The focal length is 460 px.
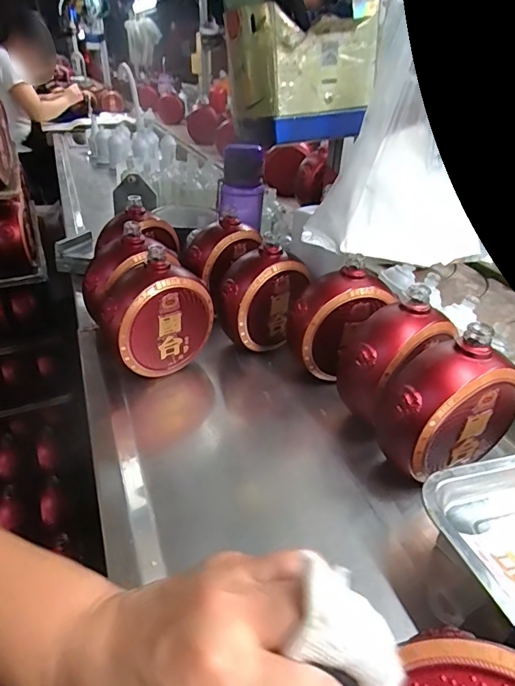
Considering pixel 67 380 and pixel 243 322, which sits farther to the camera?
pixel 67 380

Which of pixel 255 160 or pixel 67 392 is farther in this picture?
pixel 67 392

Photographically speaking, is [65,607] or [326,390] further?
[326,390]

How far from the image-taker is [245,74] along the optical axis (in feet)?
1.76

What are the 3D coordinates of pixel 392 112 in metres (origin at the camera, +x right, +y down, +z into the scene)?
(0.135, -0.232, 0.473)

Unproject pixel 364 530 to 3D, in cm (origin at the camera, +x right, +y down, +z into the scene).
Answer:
(9.4, 16.6, 40.6)

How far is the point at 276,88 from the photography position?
1.714ft

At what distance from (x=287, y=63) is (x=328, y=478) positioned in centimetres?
44.9

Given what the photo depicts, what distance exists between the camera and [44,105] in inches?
92.91

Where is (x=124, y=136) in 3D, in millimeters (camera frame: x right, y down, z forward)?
(-482, -748, 1638)

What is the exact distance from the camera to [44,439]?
1.04 meters

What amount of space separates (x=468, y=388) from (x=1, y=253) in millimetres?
914

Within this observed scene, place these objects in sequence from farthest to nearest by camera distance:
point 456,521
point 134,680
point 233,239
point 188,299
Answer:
point 233,239
point 188,299
point 456,521
point 134,680

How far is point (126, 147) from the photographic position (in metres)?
1.63

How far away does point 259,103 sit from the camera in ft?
1.77

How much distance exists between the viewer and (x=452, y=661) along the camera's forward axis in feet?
0.66

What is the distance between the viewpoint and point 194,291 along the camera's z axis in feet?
1.77

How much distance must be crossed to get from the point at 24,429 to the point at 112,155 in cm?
99.2

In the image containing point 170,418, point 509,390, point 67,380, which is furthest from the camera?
point 67,380

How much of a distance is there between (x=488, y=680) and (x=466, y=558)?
12.4 cm

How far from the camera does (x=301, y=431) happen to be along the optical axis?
51.6 cm

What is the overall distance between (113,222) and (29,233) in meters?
0.38

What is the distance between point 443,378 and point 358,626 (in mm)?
289
